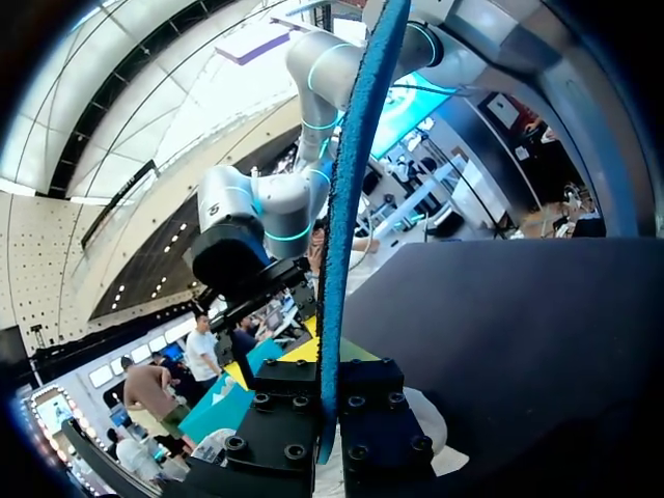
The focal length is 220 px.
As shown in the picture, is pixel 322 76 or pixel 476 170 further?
pixel 476 170

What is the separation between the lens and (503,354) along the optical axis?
17.1 centimetres

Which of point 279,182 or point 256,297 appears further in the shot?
point 279,182

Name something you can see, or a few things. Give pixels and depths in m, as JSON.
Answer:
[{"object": "insole", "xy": [348, 208], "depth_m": 0.056}]

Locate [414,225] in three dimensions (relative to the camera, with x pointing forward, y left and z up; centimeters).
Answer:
(367.1, -150.0, 50.9)

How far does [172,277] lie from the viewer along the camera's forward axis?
6007mm

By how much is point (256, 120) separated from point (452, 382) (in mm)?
6071

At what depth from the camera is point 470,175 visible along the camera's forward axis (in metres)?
1.649

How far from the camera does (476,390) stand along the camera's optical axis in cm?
16.4

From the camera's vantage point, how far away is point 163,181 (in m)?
4.118

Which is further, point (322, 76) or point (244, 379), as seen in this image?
point (322, 76)

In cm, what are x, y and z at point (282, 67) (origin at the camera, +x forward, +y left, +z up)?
(354.6, 106.7, 422.2)

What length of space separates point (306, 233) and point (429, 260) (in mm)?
380

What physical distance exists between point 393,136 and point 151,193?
18.658 feet

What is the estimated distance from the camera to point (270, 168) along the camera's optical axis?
597.8cm

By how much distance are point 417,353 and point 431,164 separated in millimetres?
3598

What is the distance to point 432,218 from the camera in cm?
282.5

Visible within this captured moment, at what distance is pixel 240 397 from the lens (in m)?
0.387
